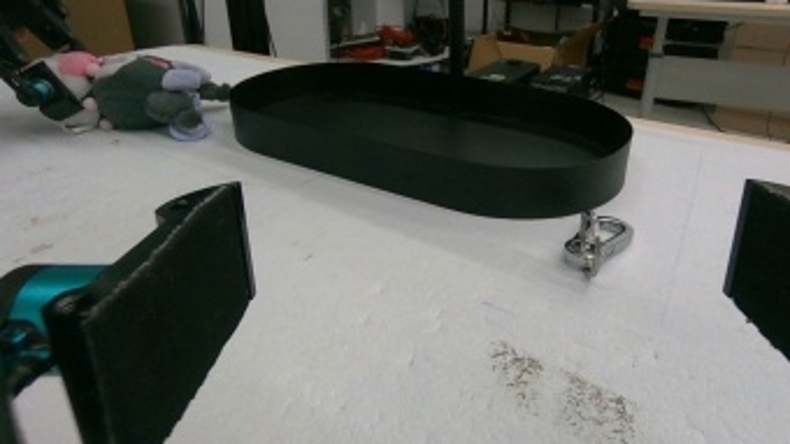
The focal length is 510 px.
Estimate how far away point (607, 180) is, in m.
0.28
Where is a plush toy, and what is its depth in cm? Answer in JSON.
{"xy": [133, 96], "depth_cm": 36.3}
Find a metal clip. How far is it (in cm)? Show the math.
Location: (598, 242)
Edges: (579, 233), (617, 255)
Size in the image = sqrt((617 - 579)^2 + (255 - 233)^2) = 44 px
Physical size ≈ 2.0 cm
Depth = focal length * physical size / size in the image = 510 * 2.0 / 44 = 23.2 cm
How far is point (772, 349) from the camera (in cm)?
17.8
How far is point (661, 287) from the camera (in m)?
0.21
